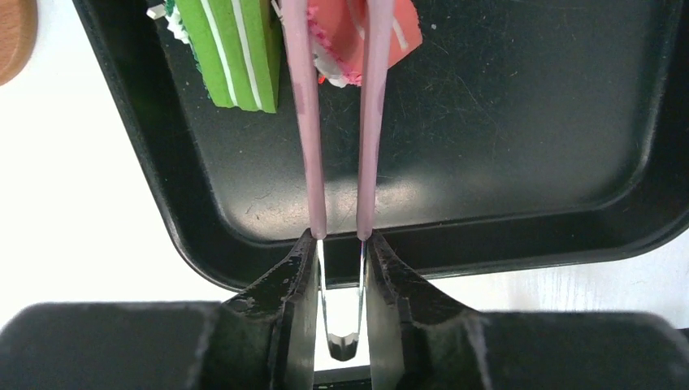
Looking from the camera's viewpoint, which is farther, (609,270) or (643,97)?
(609,270)

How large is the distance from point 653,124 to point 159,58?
8.69 inches

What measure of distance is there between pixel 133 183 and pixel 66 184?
1.44 inches

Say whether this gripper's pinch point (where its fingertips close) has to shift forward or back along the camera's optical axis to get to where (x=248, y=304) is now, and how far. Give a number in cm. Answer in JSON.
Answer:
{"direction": "back", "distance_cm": 7.7}

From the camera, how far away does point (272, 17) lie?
0.417ft

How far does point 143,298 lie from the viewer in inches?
8.30

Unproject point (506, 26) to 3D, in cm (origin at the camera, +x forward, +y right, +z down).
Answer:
(14.3, 6.5, -6.9)

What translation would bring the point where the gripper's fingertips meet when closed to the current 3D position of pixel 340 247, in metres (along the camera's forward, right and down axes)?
(0.034, -0.002, 0.010)

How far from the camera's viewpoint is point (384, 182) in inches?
6.82

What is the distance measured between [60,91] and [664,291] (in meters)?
0.330

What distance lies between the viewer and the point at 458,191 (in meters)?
0.174

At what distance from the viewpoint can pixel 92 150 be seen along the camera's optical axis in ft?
0.565

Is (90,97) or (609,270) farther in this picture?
(609,270)

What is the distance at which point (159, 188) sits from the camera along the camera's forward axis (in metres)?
0.153

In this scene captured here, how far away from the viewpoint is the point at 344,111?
0.159 m

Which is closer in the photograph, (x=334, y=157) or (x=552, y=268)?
(x=334, y=157)

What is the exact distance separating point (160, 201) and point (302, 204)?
65 millimetres

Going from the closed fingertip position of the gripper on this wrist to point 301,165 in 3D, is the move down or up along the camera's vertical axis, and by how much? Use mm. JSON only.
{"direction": "up", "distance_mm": 31}

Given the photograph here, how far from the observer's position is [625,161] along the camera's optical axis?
164mm

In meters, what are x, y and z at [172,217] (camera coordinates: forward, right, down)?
(0.159, -0.080, 0.010)

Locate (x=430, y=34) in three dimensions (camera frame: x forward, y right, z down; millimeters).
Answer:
(145, 34, -67)

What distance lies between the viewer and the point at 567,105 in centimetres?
15.5

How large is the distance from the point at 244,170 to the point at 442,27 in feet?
0.364

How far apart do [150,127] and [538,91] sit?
0.552 ft

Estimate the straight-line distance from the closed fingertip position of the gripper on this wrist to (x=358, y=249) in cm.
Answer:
3.4
